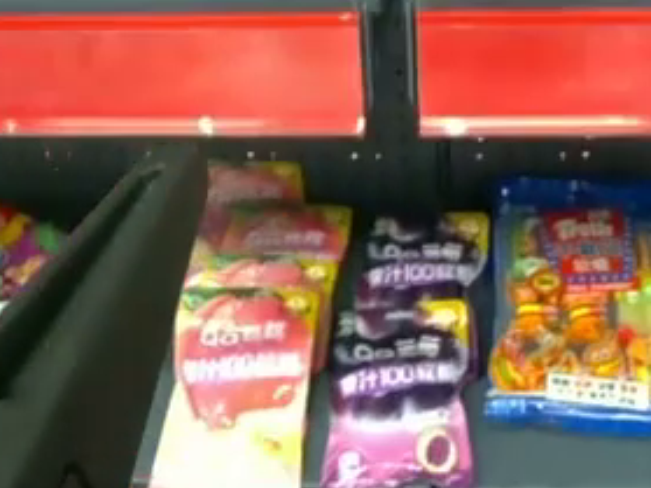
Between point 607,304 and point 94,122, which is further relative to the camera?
point 607,304

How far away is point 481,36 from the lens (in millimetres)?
235

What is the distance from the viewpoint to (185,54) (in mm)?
261

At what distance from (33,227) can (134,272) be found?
2.325 ft

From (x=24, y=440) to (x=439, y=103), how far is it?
7.51 inches

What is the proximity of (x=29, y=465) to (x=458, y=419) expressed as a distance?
51.1cm

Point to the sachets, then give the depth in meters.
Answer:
(591, 318), 0.574 meters

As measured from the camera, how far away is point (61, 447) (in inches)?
3.19

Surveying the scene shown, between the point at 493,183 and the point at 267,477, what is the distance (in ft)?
1.017

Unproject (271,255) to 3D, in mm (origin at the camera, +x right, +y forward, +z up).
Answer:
(-43, 672, -10)

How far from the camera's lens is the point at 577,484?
1.730 ft

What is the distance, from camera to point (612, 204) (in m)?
0.638

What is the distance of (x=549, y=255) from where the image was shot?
61.0cm

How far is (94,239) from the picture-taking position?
10.2 cm

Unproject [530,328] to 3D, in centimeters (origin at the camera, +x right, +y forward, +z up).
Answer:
(15.8, 57.5, -6.5)

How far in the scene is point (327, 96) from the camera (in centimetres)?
25.5

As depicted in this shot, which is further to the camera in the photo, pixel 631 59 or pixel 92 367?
pixel 631 59

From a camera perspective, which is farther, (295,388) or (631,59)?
(295,388)
